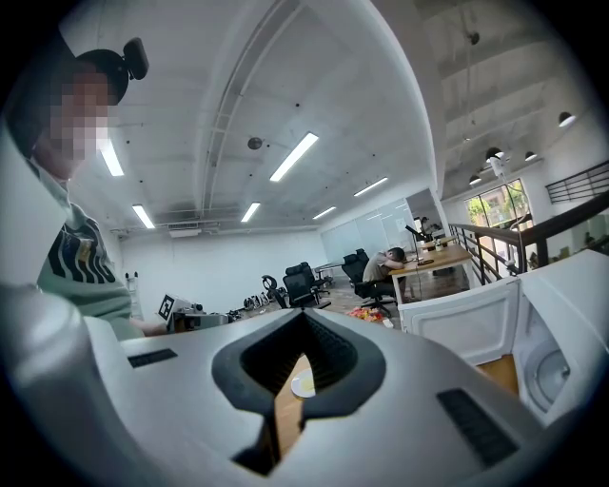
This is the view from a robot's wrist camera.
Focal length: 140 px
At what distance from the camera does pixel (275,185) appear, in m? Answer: Estimated at 4.098 meters.
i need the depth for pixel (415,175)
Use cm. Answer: 373.2 centimeters.
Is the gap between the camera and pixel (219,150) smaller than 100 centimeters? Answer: No.
